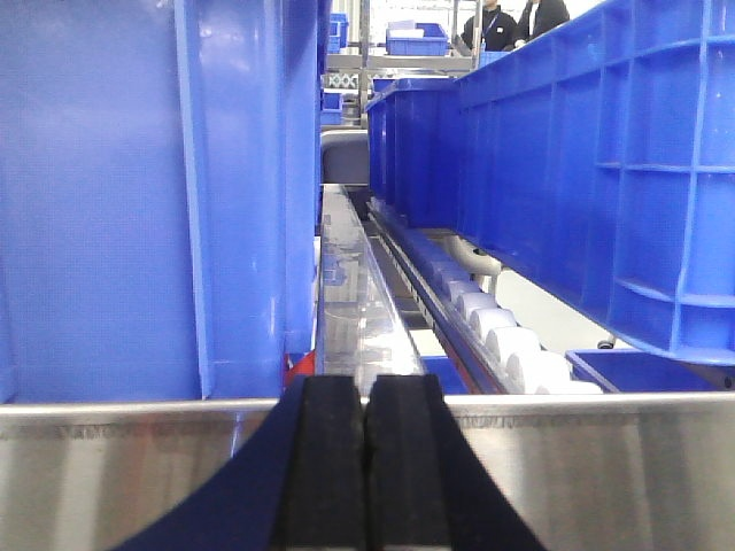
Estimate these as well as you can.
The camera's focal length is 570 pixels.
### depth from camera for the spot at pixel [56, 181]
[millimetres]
190 mm

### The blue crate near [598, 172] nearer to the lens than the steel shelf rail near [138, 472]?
no

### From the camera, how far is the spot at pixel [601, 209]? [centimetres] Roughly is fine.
30 cm

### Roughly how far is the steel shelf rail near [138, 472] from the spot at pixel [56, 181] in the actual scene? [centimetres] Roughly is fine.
10 cm

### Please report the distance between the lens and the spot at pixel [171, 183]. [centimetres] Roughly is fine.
19 cm

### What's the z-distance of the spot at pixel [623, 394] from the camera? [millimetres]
175 mm

